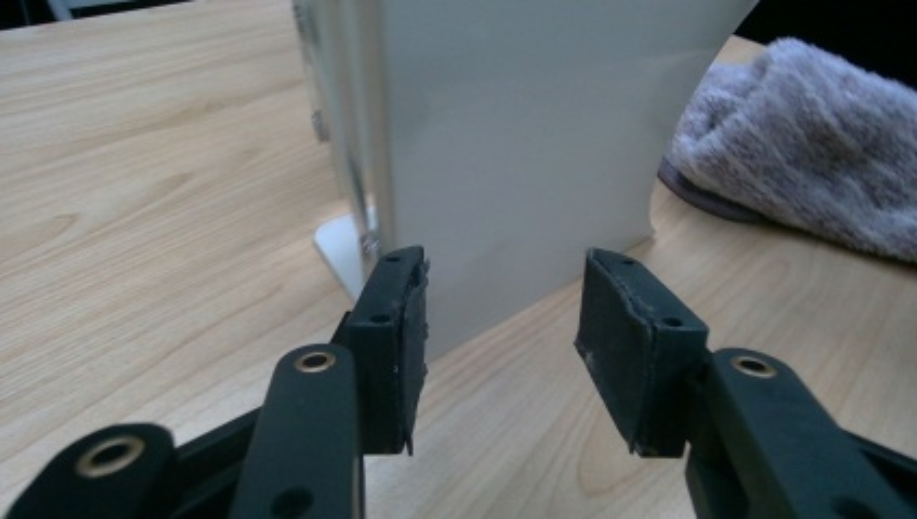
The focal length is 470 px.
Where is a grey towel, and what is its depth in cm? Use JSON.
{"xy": [801, 141], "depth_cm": 21.1}
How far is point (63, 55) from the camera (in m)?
0.309
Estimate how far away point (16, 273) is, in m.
0.181
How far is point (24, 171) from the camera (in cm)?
22.4
